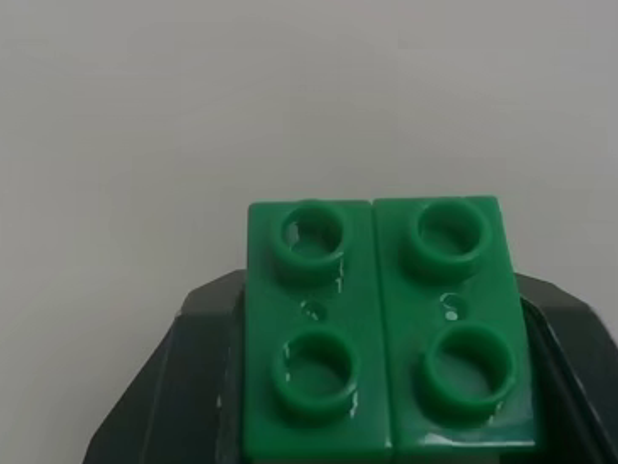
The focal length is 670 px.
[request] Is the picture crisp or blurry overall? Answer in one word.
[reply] Blurry
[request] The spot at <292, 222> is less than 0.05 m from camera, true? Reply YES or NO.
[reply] NO
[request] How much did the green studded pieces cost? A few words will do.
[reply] Can't tell from the photo
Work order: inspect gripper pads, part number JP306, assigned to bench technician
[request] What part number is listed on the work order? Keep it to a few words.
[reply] JP306
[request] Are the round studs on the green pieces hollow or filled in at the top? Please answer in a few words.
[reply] Hollow at the top
